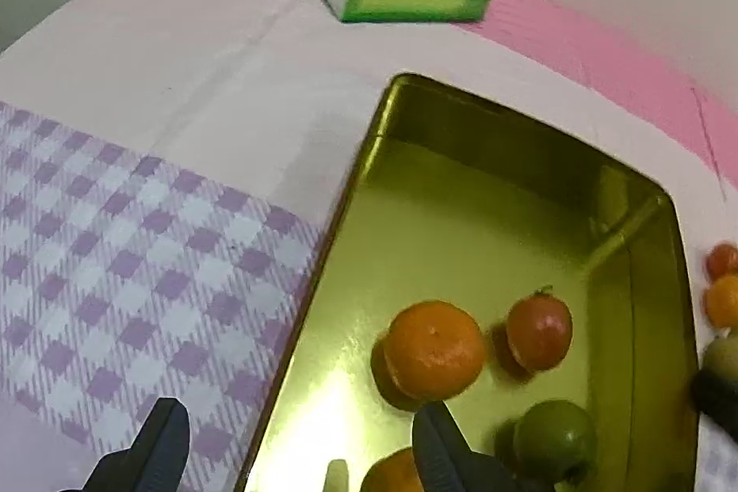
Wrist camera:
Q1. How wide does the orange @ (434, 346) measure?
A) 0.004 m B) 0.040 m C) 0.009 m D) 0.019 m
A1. B

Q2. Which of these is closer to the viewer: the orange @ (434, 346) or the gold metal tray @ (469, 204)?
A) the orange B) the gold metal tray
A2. A

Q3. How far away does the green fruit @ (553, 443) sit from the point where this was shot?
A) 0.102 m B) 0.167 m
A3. B

